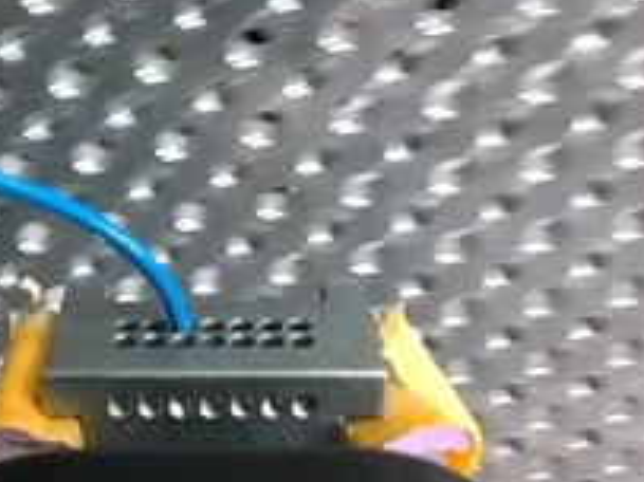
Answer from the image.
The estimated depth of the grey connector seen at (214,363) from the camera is 11.5 cm.
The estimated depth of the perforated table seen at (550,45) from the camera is 20.6 cm.
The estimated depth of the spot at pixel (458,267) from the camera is 23.8 cm.
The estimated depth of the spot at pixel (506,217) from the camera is 23.0 cm.
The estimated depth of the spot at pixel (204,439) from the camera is 11.6 cm.
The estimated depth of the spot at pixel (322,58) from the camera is 20.4 cm.
